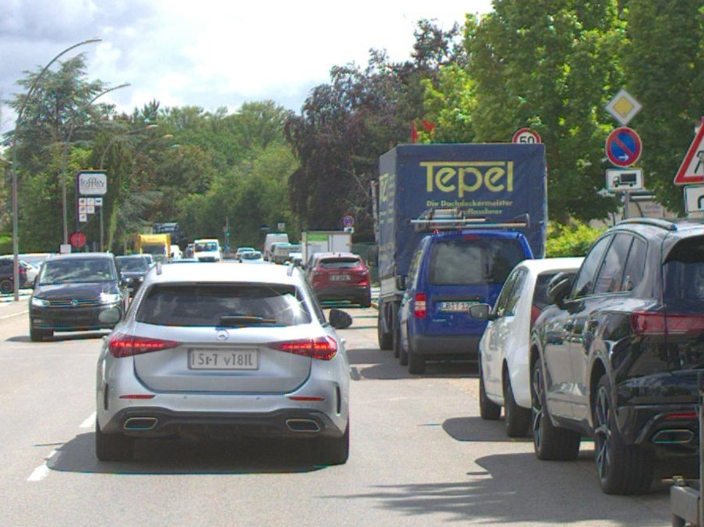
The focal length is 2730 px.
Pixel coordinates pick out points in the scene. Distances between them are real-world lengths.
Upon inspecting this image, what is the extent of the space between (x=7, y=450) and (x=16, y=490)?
10.6 ft

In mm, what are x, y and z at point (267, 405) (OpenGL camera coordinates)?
(-566, -941, -18204)

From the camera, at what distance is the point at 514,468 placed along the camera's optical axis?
19384 mm

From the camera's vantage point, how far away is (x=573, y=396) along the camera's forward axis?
1937 centimetres

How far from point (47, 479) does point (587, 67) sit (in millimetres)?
44246

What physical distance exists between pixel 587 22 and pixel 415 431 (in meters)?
36.8

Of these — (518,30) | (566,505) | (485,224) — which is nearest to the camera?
(566,505)

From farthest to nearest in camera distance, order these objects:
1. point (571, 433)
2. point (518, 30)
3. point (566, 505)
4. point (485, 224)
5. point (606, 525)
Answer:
point (518, 30)
point (485, 224)
point (571, 433)
point (566, 505)
point (606, 525)

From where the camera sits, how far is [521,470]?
19.1 m

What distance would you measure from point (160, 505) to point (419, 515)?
1.60 meters

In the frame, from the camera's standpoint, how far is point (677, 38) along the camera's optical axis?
52713 mm

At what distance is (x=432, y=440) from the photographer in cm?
2225

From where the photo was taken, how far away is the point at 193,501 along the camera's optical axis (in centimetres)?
1676

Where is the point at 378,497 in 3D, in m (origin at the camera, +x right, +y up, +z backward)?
(0.17, -1.46, -17.19)

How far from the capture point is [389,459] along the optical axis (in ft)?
66.0

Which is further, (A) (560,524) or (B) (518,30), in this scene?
(B) (518,30)

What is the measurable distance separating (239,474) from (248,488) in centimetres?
115

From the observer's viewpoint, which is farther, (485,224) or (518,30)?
(518,30)

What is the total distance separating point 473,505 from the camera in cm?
1665

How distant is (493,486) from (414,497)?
3.24 ft

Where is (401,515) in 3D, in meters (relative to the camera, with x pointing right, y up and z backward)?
(0.29, -1.47, -15.99)

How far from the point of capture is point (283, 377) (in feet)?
60.1
